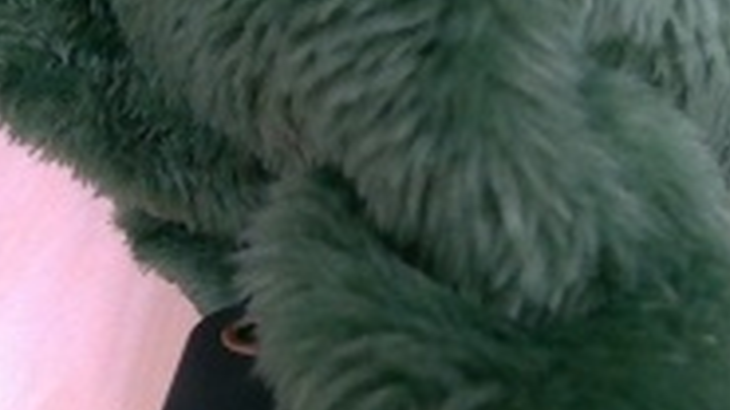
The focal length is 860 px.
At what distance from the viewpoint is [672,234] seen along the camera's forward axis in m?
0.066

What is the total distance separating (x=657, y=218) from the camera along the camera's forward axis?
0.218ft

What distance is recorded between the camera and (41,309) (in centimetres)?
20.3

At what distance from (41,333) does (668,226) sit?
0.563 ft

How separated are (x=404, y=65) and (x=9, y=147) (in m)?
0.168

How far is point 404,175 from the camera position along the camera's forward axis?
0.067 m

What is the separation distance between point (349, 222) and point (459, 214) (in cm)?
1.0

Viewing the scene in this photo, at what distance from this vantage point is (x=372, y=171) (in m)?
0.069

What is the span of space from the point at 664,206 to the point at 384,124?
0.074ft

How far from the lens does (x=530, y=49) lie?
67mm

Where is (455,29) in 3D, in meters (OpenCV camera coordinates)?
(0.007, -0.014, 0.066)

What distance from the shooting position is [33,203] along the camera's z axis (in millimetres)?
207

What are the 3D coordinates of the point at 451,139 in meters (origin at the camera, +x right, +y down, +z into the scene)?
(0.007, -0.005, 0.066)

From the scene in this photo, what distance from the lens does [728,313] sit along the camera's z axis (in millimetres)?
64

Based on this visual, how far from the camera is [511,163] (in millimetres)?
65

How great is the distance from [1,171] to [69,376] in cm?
5.3

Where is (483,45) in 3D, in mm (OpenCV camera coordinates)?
(9, -13, 66)
